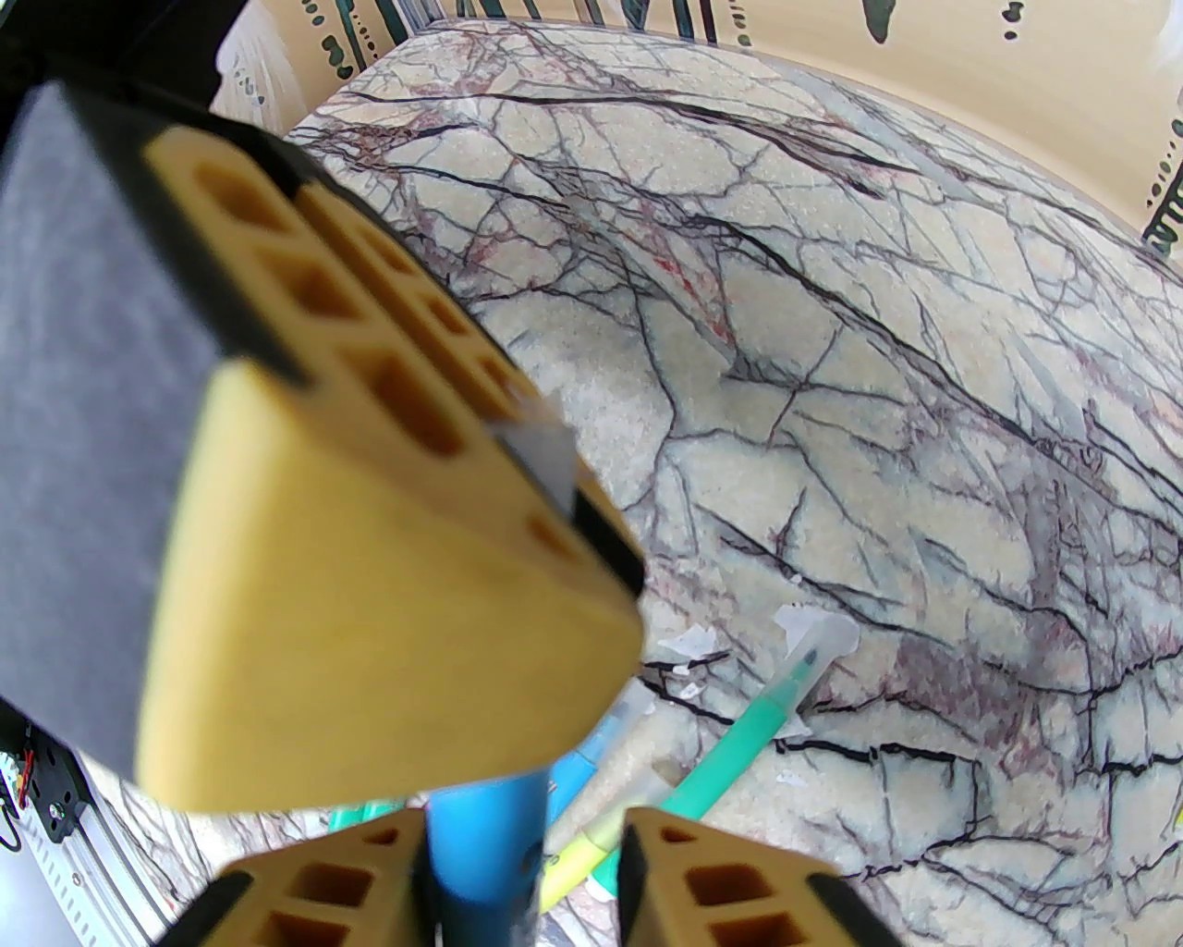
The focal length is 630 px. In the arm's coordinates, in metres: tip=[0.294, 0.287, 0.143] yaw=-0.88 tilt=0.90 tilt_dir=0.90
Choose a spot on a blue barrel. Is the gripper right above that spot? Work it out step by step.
Blue barrel: at (485, 852)
Where the gripper would land: (546, 787)
Offset right in the image ≈ -0.003 m
Offset up in the image ≈ -0.007 m
Image right, in the arm's axes = (cos(yaw), sin(yaw)) = (cos(-0.88), sin(-0.88)) = (0.637, -0.771)
Image up, in the arm's axes = (-sin(yaw), cos(yaw)) = (0.771, 0.637)
Move = offset right × image right + offset up × image up = -0.003 × (0.637, -0.771) + (-0.007) × (0.771, 0.637) = (-0.007, -0.002) m
New position = tip + move = (0.294, 0.287) + (-0.007, -0.002) = (0.287, 0.285) m
Length of the move = √((-0.007)² + (-0.002)²) = 0.007 m
Lined up (within 0.02 m)? 0.007 < 0.02, so yes
